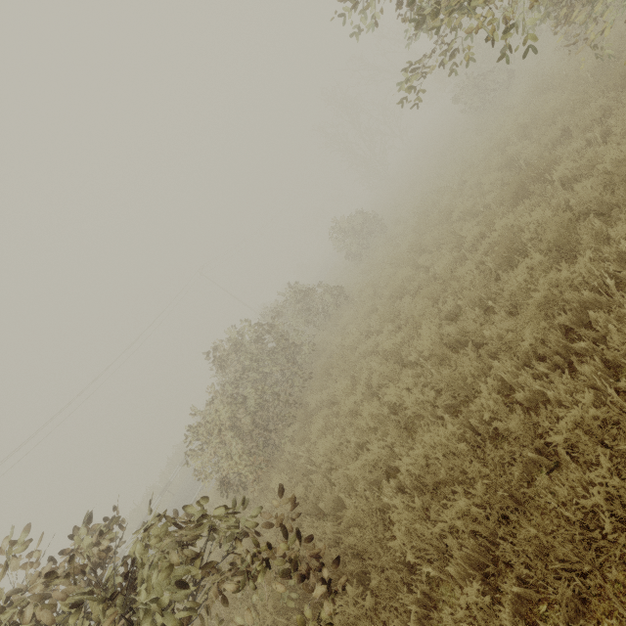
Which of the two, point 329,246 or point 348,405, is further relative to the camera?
point 329,246

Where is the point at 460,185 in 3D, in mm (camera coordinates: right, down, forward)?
(5405, -4687, 11492)

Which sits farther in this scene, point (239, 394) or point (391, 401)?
point (239, 394)

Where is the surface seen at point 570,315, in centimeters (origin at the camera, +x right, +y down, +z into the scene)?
(313, 3, 380)

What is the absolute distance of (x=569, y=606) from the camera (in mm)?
2227

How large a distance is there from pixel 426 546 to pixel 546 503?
1.24 metres

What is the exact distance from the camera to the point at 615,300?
3.59 m

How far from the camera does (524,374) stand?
12.4 feet

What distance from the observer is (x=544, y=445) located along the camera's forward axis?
124 inches

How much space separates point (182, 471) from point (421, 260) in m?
23.2

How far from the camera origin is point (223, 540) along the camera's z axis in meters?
4.58

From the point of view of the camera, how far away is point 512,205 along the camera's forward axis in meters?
6.88

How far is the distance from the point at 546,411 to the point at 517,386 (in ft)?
2.22

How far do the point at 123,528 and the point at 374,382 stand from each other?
5.07 meters

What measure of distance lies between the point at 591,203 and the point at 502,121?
370 inches

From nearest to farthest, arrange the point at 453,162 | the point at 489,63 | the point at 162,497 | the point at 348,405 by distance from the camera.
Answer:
1. the point at 348,405
2. the point at 453,162
3. the point at 489,63
4. the point at 162,497

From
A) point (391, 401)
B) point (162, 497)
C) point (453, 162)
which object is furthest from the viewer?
point (162, 497)

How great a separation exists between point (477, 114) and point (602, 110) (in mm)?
12119

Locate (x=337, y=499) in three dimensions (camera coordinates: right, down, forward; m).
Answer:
(0.45, 3.34, 5.61)

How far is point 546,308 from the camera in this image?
13.4 ft

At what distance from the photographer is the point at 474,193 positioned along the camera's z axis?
29.7 feet

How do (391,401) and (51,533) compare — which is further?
(51,533)

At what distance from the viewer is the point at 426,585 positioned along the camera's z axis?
11.1ft
